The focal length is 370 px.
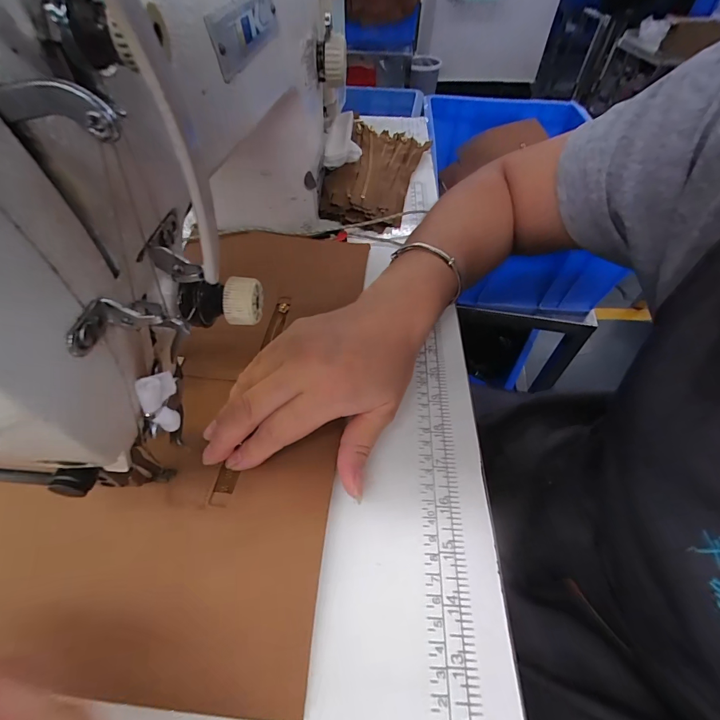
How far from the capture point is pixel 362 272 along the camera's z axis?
373 millimetres

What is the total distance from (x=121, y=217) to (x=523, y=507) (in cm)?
44.4

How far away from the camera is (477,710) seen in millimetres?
174

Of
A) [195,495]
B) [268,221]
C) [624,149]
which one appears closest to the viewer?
[195,495]

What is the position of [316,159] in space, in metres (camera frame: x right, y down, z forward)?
(-0.050, -0.230, 0.428)

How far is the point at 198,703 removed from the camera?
167mm

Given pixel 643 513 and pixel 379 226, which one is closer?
pixel 643 513

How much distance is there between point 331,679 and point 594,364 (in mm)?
1411

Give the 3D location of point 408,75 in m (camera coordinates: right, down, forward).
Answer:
(0.267, -1.570, 2.053)

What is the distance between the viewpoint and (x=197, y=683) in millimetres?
170

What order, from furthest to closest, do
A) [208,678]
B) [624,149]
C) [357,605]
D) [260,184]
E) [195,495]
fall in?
[260,184] → [624,149] → [195,495] → [357,605] → [208,678]

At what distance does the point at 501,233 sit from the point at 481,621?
0.288m

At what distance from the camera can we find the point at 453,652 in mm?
187

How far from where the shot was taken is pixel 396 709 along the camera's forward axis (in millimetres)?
174

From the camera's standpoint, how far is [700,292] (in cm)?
22.5

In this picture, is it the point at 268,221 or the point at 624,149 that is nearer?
the point at 624,149

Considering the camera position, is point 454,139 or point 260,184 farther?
point 454,139

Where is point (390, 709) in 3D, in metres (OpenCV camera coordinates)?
(0.014, 0.163, 0.174)

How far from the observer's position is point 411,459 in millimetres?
249

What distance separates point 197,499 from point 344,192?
1.167ft

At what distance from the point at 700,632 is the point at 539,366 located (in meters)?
0.715

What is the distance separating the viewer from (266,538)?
0.214m

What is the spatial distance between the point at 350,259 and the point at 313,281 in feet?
0.150
